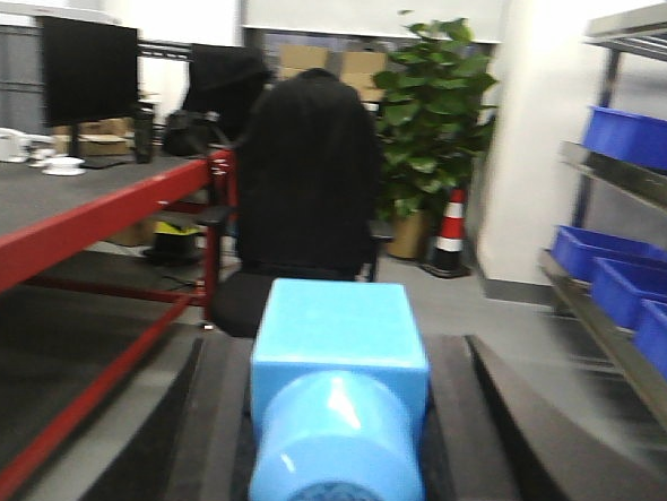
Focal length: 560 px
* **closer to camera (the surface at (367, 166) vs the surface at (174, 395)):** the surface at (174, 395)
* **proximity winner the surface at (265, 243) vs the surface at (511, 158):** the surface at (265, 243)
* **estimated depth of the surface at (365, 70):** 3.21 m
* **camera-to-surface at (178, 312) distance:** 2.23 m
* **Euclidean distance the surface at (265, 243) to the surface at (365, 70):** 1.65 m
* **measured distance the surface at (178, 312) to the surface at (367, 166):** 0.95 m
